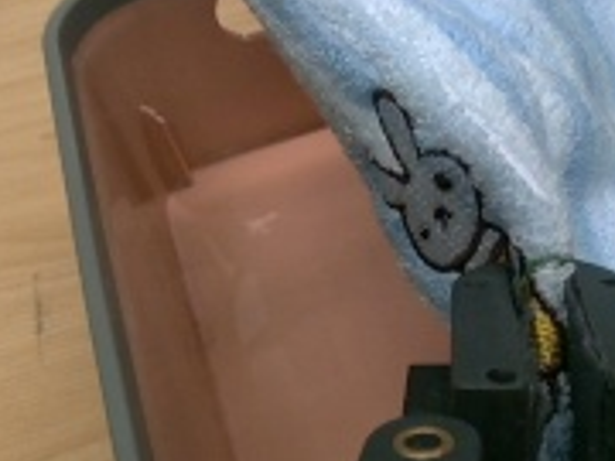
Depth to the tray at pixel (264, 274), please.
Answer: Close to 0.292 metres.
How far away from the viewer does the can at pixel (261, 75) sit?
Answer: I don't see a can.
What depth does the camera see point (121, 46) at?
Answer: Point (121, 46) sits about 0.287 metres away.
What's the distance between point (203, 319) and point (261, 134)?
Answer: ~0.091 metres
